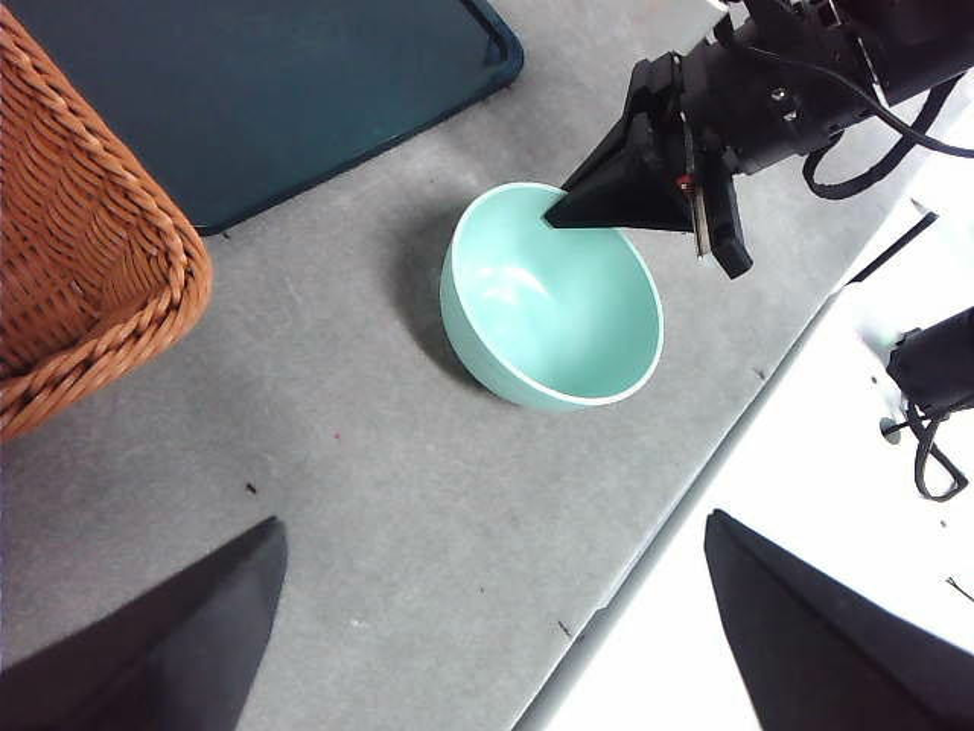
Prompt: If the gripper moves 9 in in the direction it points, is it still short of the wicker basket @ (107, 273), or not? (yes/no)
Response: No

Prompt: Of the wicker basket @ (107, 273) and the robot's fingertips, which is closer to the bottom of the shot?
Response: The robot's fingertips

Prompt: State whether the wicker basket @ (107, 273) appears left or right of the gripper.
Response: Left

